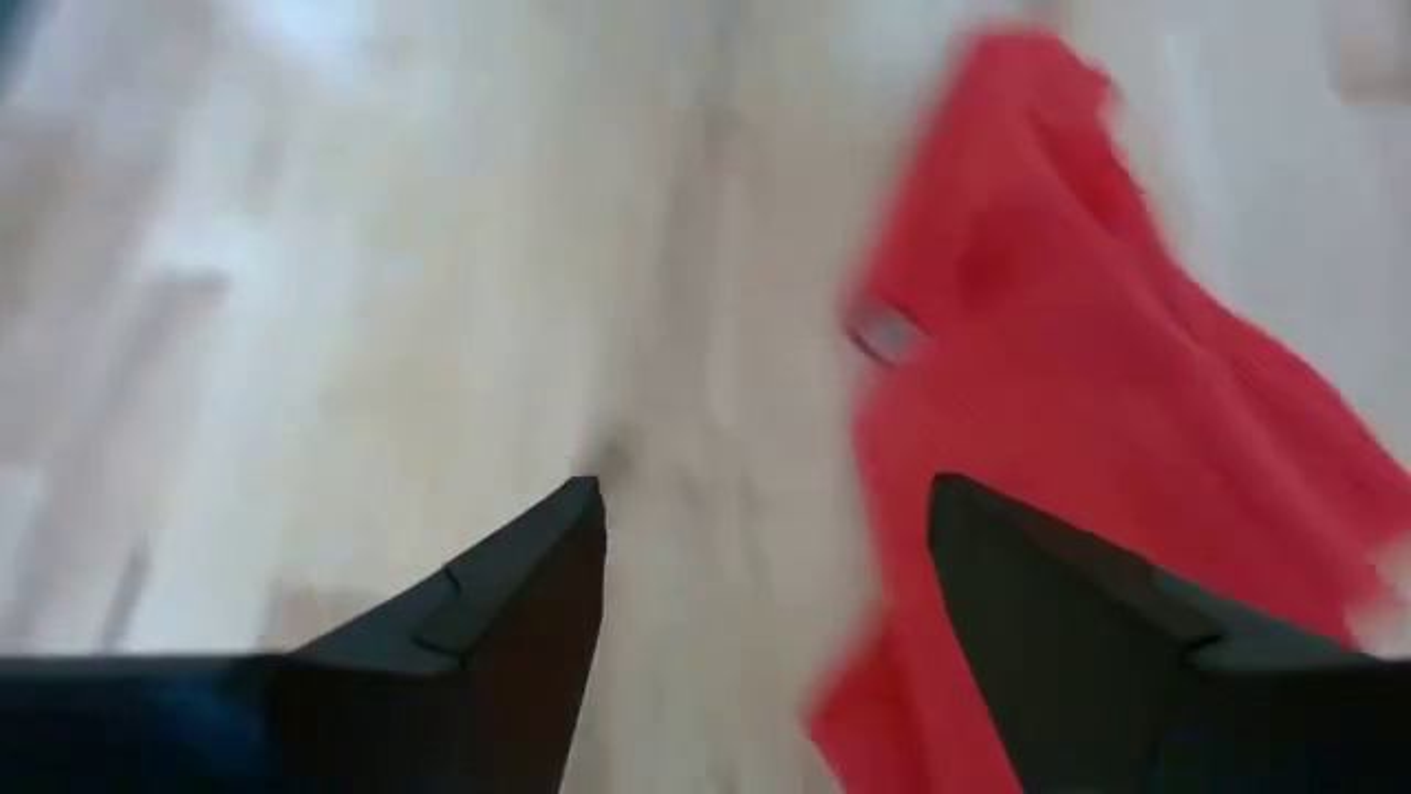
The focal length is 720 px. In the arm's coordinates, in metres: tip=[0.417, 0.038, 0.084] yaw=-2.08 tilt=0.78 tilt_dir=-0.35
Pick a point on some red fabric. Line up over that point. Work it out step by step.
Red fabric: at (1085, 387)
Where the gripper would land: (795, 594)
Offset right in the picture ≈ 0.079 m
Offset up in the picture ≈ 0.050 m
Picture right, in the arm's axes = (cos(yaw), sin(yaw)) = (cos(-2.08), sin(-2.08)) = (-0.487, -0.873)
Picture up, in the arm's axes = (-sin(yaw), cos(yaw)) = (0.873, -0.487)
Move = offset right × picture right + offset up × picture up = 0.079 × (-0.487, -0.873) + 0.050 × (0.873, -0.487) = (0.005, -0.093) m
New position = tip + move = (0.417, 0.038) + (0.005, -0.093) = (0.422, -0.055) m
Distance to move = √(0.005² + (-0.093)²) = 0.093 m
Lined up already (within 0.02 m)? 0.093 ≥ 0.02, so no
